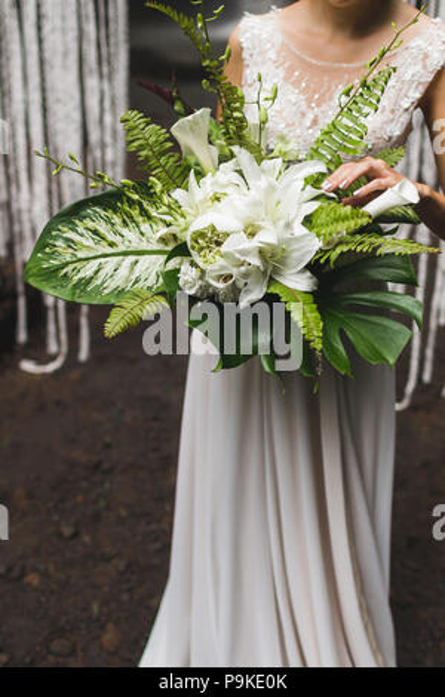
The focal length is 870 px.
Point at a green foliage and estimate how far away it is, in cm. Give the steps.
Location: (358, 111)
Edge pixels: (327, 165), (420, 11)
Size in the image = √((420 − 327)² + (165 − 11)²) = 180 px
Physical size ≈ 25.6 cm
Distance from the camera = focal length × physical size / size in the image = 870 × 25.6 / 180 = 123.7 cm
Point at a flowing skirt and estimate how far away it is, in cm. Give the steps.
Location: (279, 522)
Edge pixels: (258, 665), (303, 377)
Size in the image = √((303 − 258)² + (665 − 377)²) = 291 px
Physical size ≈ 56.4 cm
Distance from the camera = focal length × physical size / size in the image = 870 × 56.4 / 291 = 168.6 cm
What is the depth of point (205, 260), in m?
1.194
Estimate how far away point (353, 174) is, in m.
1.289
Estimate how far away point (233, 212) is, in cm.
118.8
